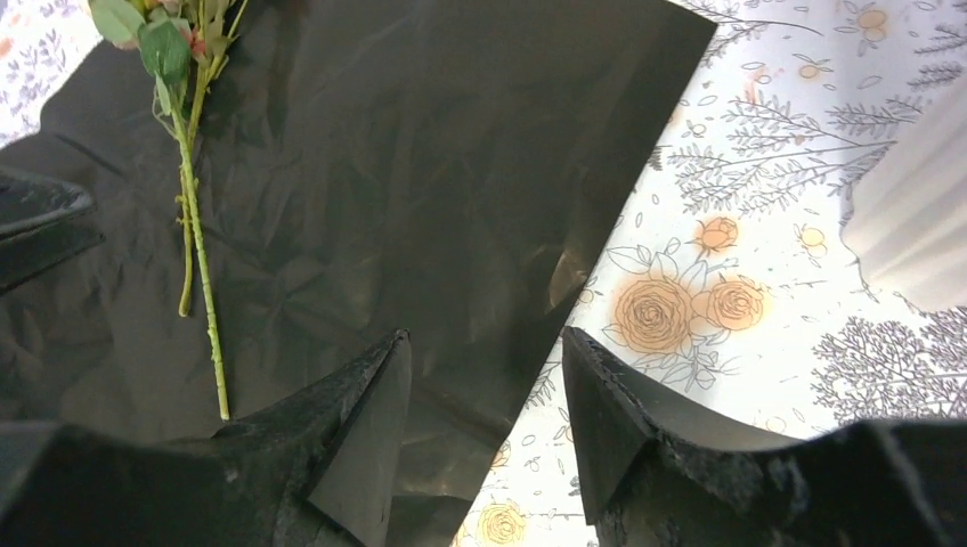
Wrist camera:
Does the TCP fall short of the black paper near column 431, row 130 after 0.4 meters along its heading? Answer in JSON.
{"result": false}
Sideways, where's the black paper near column 431, row 130 compared to the fingertips? Answer in meters. Answer in JSON. Positive means right.
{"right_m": -0.037}
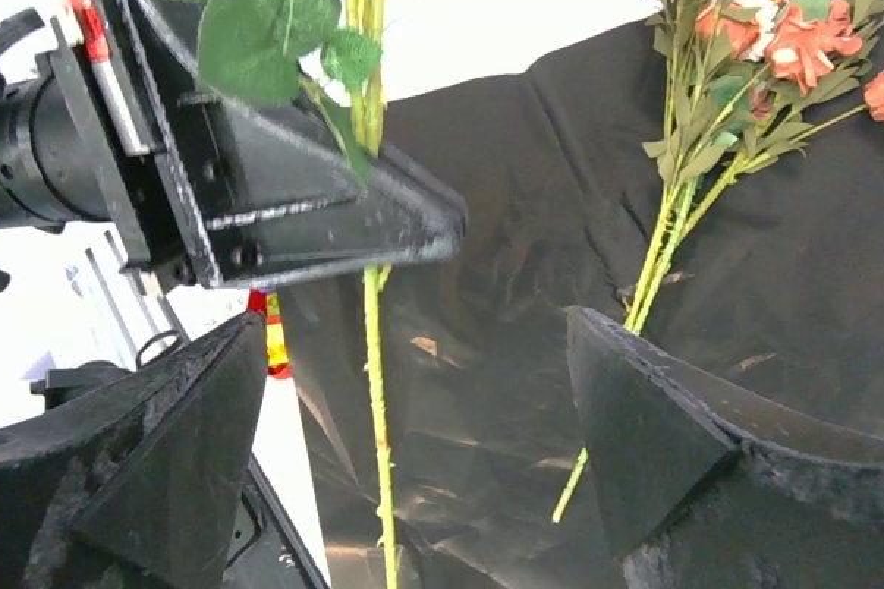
Does the TCP fall short of the black paper near column 851, row 304 after 0.3 meters along its heading? Answer in JSON.
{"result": false}
Sideways, where's the black paper near column 851, row 304 compared to the fingertips? Answer in meters. Answer in JSON. Positive means right.
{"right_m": 0.270}
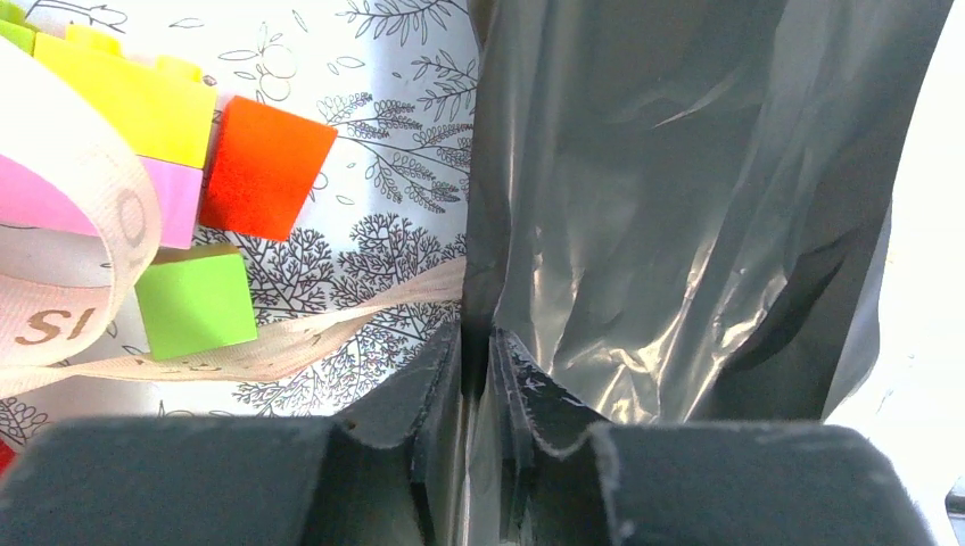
Sideways, where's the cream printed ribbon near column 79, row 154 compared to the fingertips? Answer in meters. Answer in JSON. Count right as positive.
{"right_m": -0.070}
